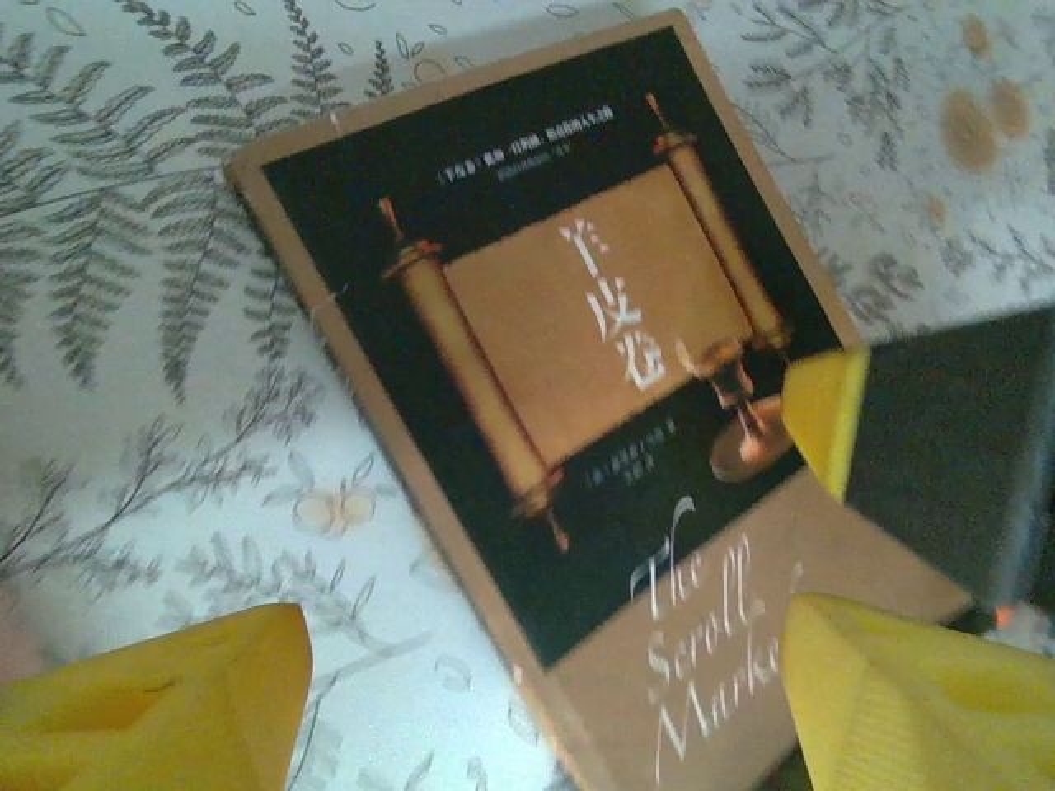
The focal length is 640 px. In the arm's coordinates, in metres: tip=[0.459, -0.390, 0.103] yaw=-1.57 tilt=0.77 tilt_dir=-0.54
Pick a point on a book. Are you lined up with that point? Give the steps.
Book: pixel (561, 365)
Spot straight below the gripper: (408, 585)
Error right in the image ≈ 0.035 m
Error up in the image ≈ 0.056 m
Image right, in the arm's axes = (cos(yaw), sin(yaw)) = (cos(-1.57), sin(-1.57)) = (0.001, -1.000)
Image up, in the arm's axes = (-sin(yaw), cos(yaw)) = (1.000, 0.001)
Move = error right · image right + error up · image up = 0.035 · (0.001, -1.000) + 0.056 · (1.000, 0.001) = (0.056, -0.035) m
New position = tip + move = (0.459, -0.390) + (0.056, -0.035) = (0.515, -0.425) m
Distance to move = √(0.056² + (-0.035)²) = 0.066 m
Lined up (within 0.02 m)? 0.066 ≥ 0.02, so no
